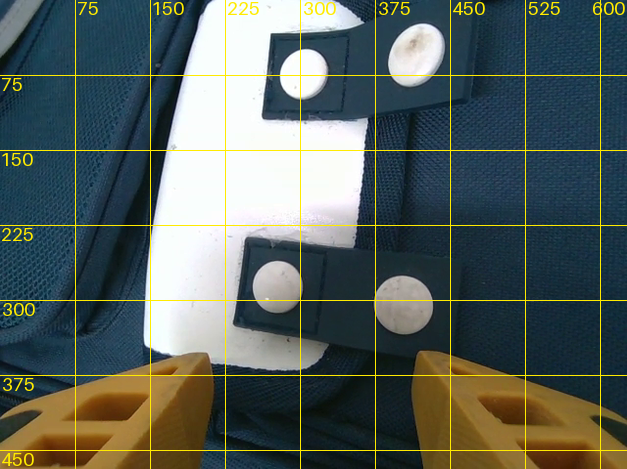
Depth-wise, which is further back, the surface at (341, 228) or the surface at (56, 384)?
surface at (56, 384)
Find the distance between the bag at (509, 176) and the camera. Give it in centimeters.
9.6
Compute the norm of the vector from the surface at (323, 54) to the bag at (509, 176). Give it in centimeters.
6.1
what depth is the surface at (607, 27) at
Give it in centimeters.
9.4
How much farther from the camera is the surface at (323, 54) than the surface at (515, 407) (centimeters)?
3.7
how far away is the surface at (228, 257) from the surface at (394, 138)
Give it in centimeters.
5.6
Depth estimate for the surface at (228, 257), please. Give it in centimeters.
10.9
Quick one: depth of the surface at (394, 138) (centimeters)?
10.4
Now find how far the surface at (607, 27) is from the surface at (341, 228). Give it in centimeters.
8.2
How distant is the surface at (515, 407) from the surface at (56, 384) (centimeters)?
14.2
